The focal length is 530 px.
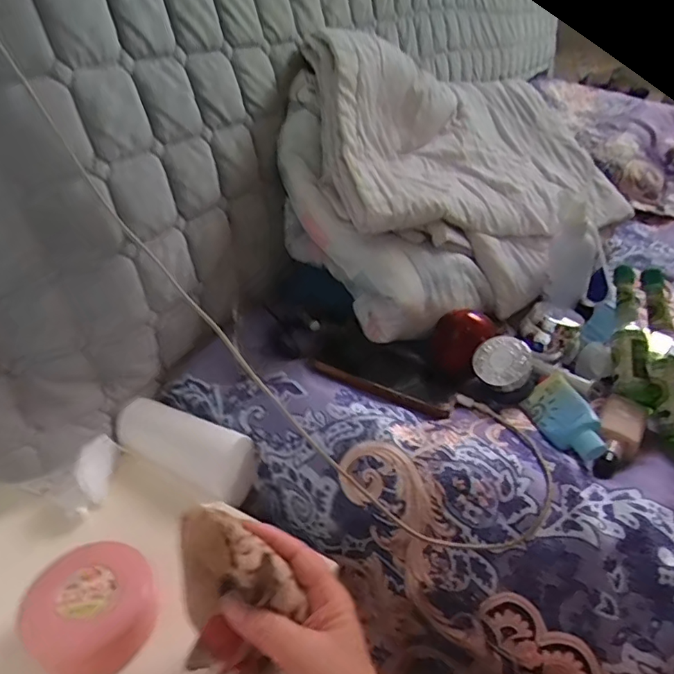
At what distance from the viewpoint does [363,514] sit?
455 mm

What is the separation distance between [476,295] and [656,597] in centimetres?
36.2

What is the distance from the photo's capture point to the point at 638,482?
1.491 ft

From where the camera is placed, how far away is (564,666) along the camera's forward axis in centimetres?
40.0

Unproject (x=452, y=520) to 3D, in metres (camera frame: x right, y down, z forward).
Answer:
(0.095, 0.151, 0.434)

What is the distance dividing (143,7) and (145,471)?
42.7 cm

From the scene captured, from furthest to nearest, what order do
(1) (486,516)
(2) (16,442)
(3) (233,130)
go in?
1. (3) (233,130)
2. (2) (16,442)
3. (1) (486,516)

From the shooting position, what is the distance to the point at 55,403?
49.1cm

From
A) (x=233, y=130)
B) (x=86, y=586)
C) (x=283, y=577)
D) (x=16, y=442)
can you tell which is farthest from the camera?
(x=233, y=130)

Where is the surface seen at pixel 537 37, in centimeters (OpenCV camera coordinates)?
(58.7, -87.8, 154.3)

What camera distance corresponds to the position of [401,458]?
462 mm

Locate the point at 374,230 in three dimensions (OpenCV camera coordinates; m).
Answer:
(0.040, -0.112, 0.554)

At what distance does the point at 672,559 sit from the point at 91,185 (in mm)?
551

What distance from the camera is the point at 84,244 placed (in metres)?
0.466

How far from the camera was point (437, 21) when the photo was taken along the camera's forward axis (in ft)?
3.385

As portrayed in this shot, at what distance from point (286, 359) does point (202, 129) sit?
0.839 ft

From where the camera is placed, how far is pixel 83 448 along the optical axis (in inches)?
19.21

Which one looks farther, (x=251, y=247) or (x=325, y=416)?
(x=251, y=247)

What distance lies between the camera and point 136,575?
0.384 m

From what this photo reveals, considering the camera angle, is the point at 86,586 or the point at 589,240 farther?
the point at 589,240

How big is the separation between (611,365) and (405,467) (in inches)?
11.10

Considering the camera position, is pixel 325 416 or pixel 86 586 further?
pixel 325 416

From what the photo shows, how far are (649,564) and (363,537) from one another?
8.73 inches
